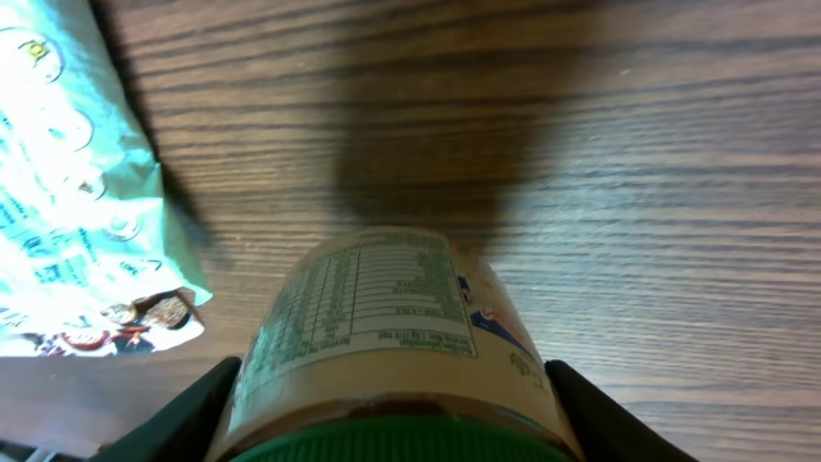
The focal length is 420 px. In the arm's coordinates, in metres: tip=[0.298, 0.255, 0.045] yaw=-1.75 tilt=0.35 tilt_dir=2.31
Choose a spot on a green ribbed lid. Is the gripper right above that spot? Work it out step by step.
Green ribbed lid: pixel (377, 438)
Spot straight below the gripper: (442, 236)
Gap right in the image: about 0.003 m
Gap up in the image: about 0.031 m (measured parallel to the ground, though from here the point appears below the landing spot)
Image right, in the arm's axes = (cos(yaw), sin(yaw)) = (cos(-1.75), sin(-1.75)) = (-0.178, -0.984)
Image up, in the arm's axes = (-sin(yaw), cos(yaw)) = (0.984, -0.178)
Move = gap right * image right + gap up * image up = 0.003 * (-0.178, -0.984) + 0.031 * (0.984, -0.178) = (0.030, -0.008) m
Target = tip + move = (0.298, 0.255) + (0.030, -0.008) = (0.328, 0.247) m
Length of the move = sqrt(0.030^2 + (-0.008)^2) = 0.031 m
Lined up (within 0.02 m)? 0.031 >= 0.02, so no
